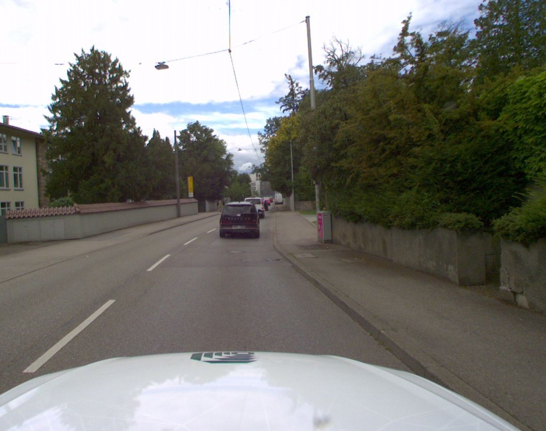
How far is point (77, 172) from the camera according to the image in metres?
26.6

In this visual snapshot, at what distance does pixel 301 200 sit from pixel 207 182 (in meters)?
18.3

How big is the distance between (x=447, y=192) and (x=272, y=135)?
157 feet

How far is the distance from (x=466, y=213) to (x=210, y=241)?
1141 centimetres

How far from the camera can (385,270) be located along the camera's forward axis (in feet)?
27.3

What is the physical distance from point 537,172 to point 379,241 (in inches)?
198

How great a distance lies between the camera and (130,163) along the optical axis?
28814mm

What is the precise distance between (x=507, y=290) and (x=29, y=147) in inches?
1497

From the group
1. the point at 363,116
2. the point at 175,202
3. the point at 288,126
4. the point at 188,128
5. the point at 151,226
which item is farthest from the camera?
the point at 188,128

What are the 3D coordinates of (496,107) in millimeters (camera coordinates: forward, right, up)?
(7871, 4051, 1990)

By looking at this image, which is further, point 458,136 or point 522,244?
point 458,136

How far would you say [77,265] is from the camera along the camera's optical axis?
10.9 meters

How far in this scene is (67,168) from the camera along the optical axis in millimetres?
26751

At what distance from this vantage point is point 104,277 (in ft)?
27.9

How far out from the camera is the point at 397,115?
29.2 feet

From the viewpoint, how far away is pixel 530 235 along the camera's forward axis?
16.8 ft

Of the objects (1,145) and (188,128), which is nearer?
(1,145)

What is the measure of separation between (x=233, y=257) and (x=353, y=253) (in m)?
3.41

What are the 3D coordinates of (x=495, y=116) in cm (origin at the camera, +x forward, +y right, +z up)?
(801, 410, 186)

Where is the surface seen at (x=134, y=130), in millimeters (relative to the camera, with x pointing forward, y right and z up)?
(27677, -10397, 6211)

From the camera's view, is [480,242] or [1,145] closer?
[480,242]

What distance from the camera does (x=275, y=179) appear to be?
48.6 metres

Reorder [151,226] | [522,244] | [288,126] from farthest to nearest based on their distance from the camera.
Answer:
[288,126] > [151,226] > [522,244]
